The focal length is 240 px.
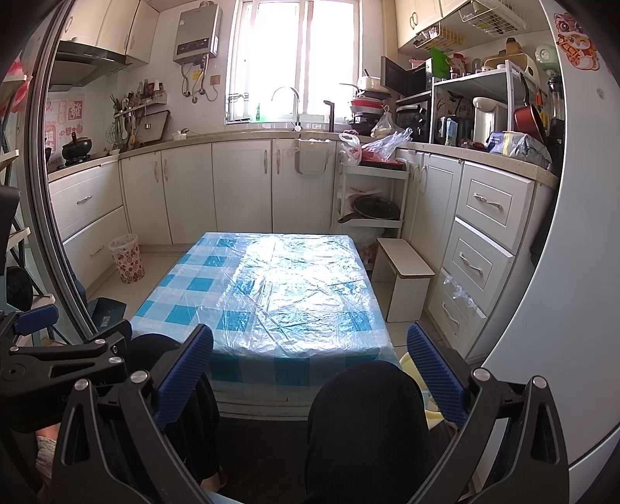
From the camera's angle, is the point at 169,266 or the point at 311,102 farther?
the point at 311,102

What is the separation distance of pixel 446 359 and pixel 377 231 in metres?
1.27

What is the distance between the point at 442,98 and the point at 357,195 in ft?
2.74

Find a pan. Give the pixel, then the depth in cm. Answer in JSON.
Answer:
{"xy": [374, 207], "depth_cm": 127.1}

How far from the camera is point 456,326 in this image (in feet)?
2.43

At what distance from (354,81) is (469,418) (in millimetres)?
2103

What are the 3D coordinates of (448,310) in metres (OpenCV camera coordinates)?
(0.537, 0.198, 0.804)

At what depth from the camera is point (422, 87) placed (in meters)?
1.18

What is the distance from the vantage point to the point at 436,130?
1.06 m

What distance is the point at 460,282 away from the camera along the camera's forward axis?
0.74 meters

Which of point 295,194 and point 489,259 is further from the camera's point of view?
point 295,194

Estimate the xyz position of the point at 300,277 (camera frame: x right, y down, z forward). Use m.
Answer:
(-0.022, 0.040, 0.553)

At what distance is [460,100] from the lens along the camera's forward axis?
39.23 inches

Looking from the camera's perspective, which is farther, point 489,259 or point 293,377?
point 489,259

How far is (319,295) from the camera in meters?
0.49

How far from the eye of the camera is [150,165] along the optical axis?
3.914ft

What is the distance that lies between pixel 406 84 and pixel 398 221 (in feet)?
3.72

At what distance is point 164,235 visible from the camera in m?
1.44

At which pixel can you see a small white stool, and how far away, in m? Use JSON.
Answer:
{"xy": [405, 281], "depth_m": 0.916}
